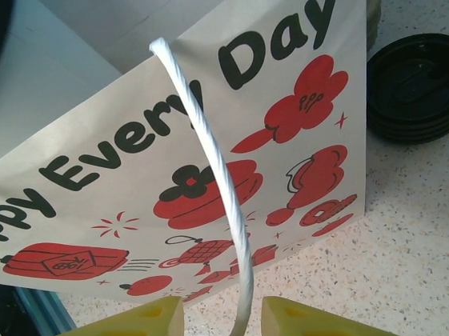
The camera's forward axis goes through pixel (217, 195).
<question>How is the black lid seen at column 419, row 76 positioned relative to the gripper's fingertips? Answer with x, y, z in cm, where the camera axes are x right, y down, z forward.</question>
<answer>(18.3, -14.3, 19.0)</answer>
